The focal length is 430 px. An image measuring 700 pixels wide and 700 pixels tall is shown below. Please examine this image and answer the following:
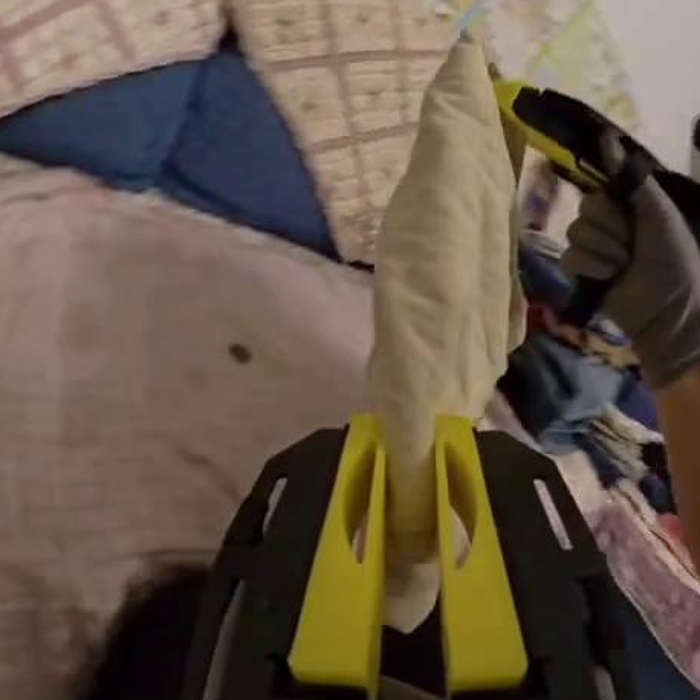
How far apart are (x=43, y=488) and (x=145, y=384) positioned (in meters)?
0.180

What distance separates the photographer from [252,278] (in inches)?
34.68

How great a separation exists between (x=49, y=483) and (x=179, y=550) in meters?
0.131

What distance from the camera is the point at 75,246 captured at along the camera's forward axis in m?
0.619

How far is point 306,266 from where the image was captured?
3.593 ft

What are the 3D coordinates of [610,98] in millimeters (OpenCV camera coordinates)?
(1524, -1644, 2140)

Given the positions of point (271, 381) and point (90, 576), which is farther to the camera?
point (271, 381)

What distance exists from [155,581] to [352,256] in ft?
3.496

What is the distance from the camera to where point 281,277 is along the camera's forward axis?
963mm

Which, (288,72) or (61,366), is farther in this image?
(288,72)

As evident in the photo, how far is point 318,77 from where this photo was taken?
984 millimetres

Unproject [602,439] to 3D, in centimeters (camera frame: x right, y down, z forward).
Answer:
(93.1, 31.0, 138.1)

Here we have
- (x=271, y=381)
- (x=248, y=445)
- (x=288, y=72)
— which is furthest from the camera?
(x=288, y=72)

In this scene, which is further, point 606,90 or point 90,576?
point 606,90

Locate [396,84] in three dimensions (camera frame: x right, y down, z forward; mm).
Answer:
(105, -752, 1104)

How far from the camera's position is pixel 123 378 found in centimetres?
43.6

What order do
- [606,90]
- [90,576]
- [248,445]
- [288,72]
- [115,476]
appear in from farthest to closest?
[606,90] > [288,72] > [248,445] > [115,476] > [90,576]

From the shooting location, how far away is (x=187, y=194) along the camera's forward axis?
99.0cm

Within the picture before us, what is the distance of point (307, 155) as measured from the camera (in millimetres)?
1027

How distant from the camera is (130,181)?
88.7 cm

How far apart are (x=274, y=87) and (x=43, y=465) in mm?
960

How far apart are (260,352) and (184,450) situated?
284 millimetres

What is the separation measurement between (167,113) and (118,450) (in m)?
0.826
